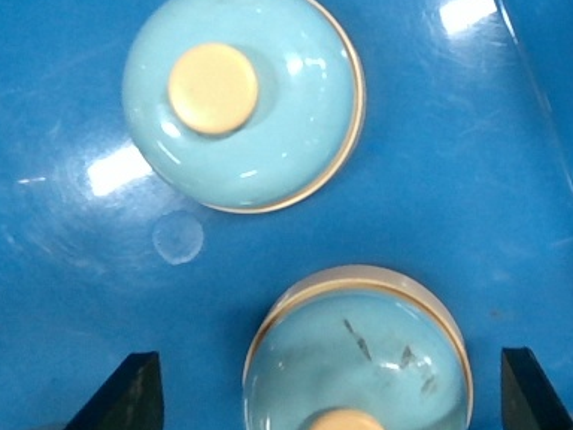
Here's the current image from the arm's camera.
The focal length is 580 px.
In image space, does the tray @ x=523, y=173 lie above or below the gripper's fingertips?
In the picture, the tray @ x=523, y=173 is above the gripper's fingertips.
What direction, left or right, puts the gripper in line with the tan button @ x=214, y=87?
From what I can see, left.
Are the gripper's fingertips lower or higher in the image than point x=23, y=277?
In the image, the gripper's fingertips appear lower than point x=23, y=277.
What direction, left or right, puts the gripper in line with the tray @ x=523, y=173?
From what I can see, right.
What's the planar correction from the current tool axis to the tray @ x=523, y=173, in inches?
Move 2.2 in right and 2.0 in up.
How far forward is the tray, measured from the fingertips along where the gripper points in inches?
It's 0.4 in.
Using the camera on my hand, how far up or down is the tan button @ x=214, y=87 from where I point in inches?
3.0 in up in the tool frame.
